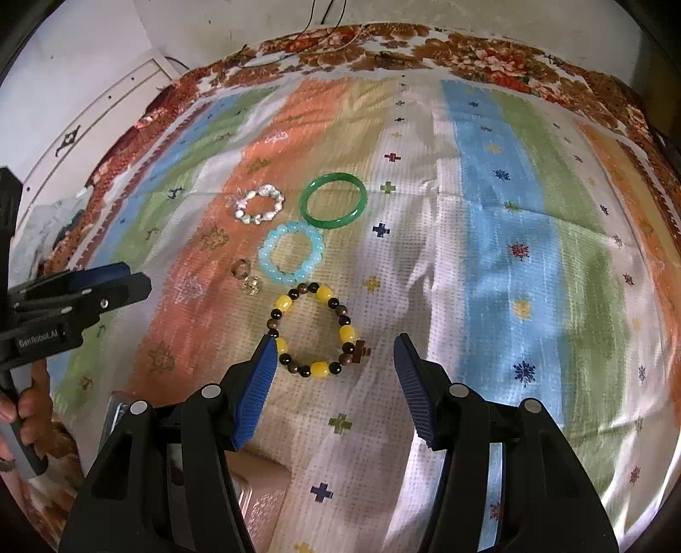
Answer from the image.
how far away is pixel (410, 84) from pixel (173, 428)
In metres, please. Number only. 0.602
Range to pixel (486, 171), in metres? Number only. 0.264
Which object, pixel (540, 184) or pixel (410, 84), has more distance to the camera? pixel (410, 84)
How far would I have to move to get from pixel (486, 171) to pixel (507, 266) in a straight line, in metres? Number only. 0.135
